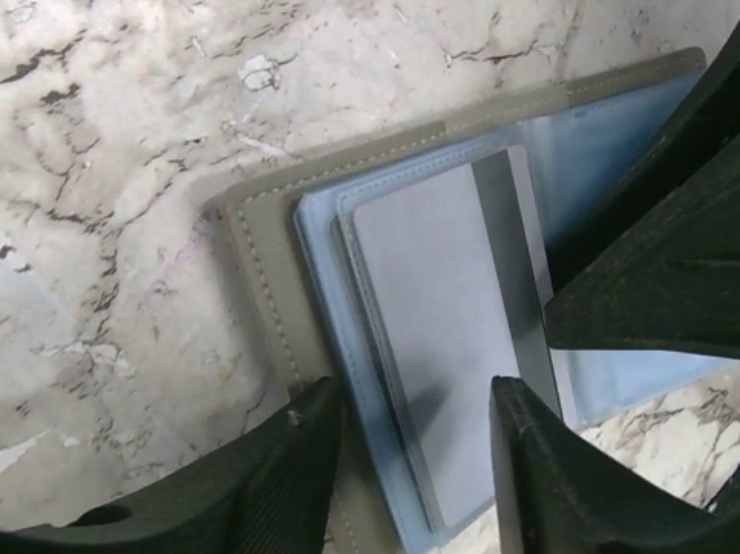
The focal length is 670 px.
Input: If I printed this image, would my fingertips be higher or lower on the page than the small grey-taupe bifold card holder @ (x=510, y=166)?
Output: lower
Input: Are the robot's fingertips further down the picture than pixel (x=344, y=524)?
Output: no
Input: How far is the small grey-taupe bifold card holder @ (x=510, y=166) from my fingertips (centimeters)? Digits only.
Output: 6.3
